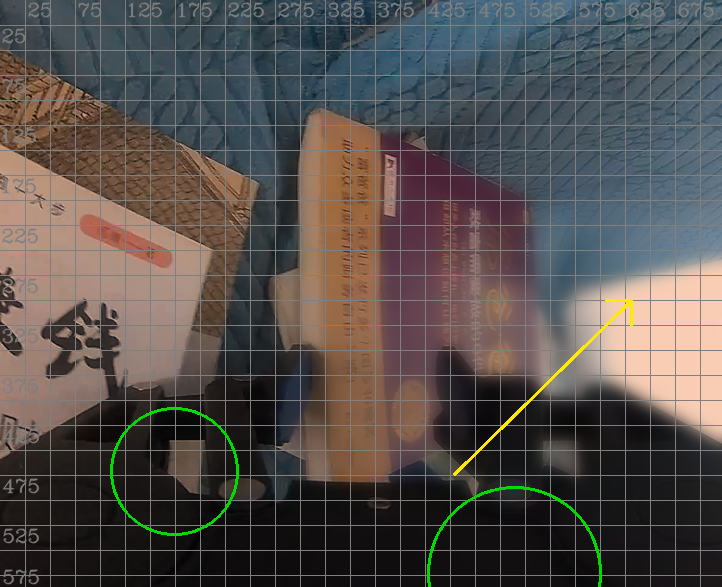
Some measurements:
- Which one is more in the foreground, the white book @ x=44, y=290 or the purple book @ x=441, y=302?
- The white book
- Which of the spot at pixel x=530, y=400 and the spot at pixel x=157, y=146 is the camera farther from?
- The spot at pixel x=157, y=146
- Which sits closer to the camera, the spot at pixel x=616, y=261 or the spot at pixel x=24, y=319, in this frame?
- The spot at pixel x=24, y=319
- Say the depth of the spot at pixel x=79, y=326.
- 0.106 metres
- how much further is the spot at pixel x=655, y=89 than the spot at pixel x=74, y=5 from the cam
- 0.052 metres
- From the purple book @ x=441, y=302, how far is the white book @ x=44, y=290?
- 0.174 metres
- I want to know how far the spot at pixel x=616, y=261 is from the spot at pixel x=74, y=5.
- 0.419 metres
